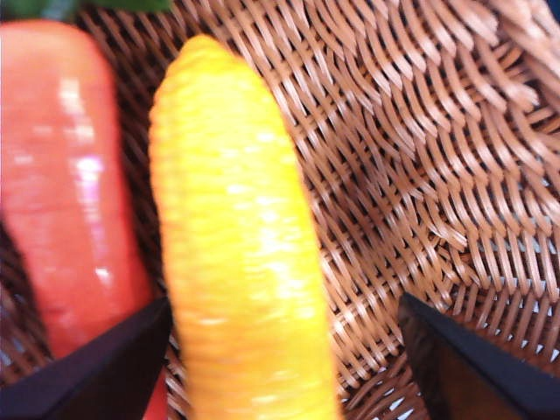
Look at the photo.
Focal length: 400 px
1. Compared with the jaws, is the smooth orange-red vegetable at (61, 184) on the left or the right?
left
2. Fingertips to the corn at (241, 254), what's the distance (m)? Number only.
0.030
